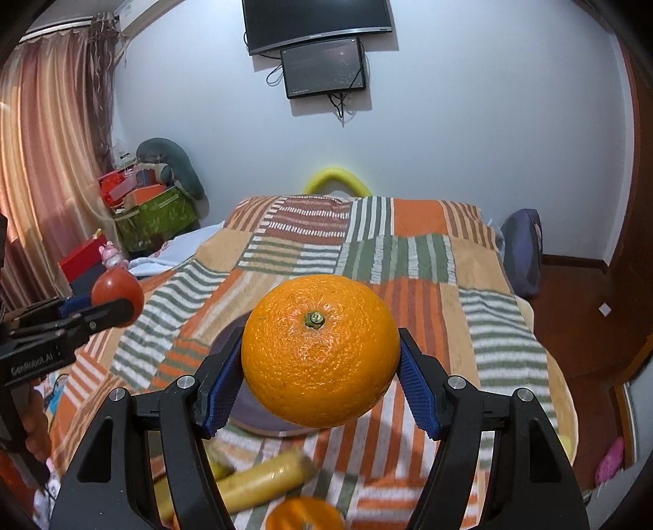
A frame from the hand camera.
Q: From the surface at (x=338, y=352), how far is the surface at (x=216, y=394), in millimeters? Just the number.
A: 42
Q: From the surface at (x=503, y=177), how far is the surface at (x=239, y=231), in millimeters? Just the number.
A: 1326
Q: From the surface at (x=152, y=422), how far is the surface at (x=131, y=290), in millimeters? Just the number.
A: 135
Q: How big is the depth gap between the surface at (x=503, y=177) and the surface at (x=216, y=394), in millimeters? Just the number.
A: 954
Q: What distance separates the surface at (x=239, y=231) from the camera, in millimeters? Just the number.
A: 562
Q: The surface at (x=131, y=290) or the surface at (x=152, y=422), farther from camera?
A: surface at (x=131, y=290)
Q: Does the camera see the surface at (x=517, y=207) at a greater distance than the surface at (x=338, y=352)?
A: Yes.
